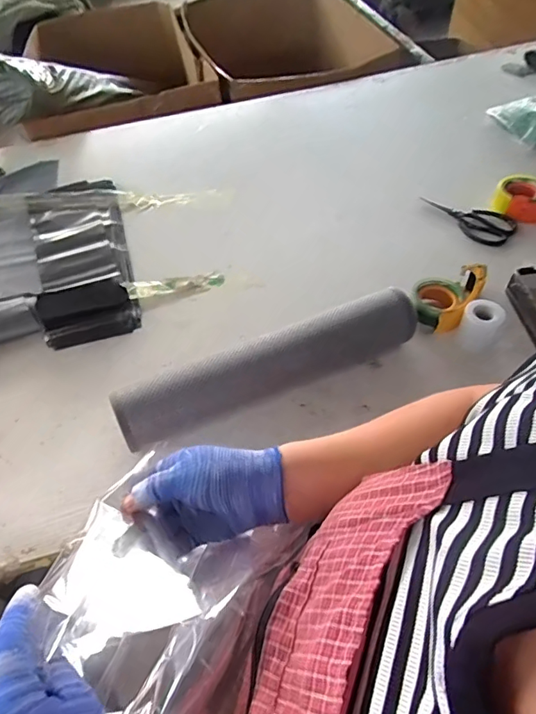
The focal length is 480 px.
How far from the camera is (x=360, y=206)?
4.111 feet

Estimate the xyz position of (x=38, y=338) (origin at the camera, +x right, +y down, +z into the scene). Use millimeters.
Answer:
(-438, -36, 917)

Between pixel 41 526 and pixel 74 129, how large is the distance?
1.317m

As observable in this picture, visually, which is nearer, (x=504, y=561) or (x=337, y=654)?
(x=504, y=561)

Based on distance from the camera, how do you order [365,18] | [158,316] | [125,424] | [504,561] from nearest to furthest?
[504,561] < [125,424] < [158,316] < [365,18]

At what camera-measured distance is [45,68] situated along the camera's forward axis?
152.6 centimetres

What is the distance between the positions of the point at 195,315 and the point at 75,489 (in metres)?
0.399

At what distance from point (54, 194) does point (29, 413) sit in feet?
2.210

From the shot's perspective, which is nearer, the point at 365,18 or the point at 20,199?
the point at 20,199

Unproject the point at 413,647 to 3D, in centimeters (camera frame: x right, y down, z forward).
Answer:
(7.1, 14.3, 23.4)

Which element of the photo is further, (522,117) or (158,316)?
(522,117)

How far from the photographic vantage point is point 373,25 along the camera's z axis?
6.691ft

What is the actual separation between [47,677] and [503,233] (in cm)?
108.3

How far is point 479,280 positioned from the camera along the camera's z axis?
0.886m

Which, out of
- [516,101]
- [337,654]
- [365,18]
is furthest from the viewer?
[365,18]

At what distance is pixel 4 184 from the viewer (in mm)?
1374

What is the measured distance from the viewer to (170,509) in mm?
429

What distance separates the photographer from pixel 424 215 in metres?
1.099

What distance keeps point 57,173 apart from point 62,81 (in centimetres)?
43.4

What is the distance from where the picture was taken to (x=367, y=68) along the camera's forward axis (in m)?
1.714

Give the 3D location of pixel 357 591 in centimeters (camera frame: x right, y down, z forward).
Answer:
(5.0, 13.2, 26.8)

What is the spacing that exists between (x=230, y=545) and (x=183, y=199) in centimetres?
90.4

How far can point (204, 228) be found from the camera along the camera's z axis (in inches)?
44.83
